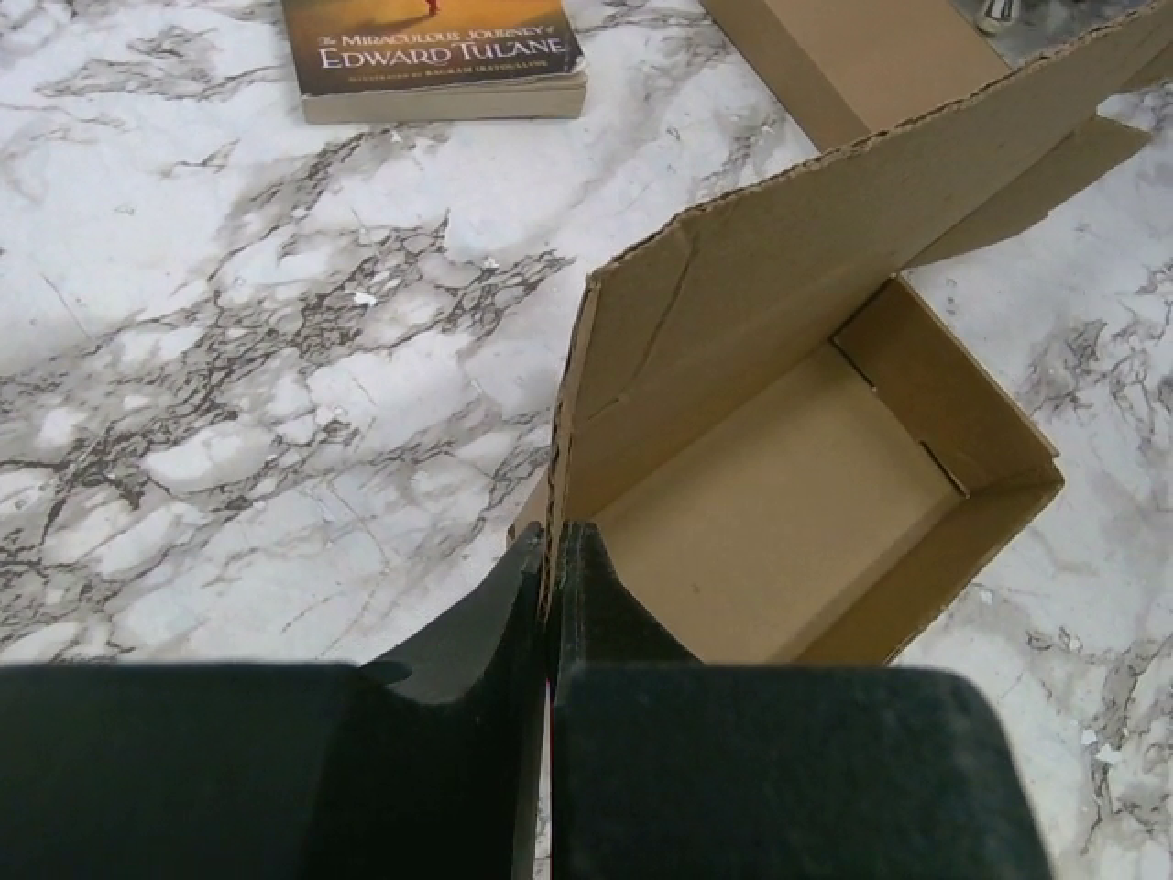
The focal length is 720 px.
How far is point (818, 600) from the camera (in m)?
0.280
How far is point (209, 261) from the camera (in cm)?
27.4
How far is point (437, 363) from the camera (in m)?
0.283
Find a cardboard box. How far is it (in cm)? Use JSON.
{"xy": [796, 462], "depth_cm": 29.9}
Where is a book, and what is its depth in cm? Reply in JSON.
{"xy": [372, 59], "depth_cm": 31.1}
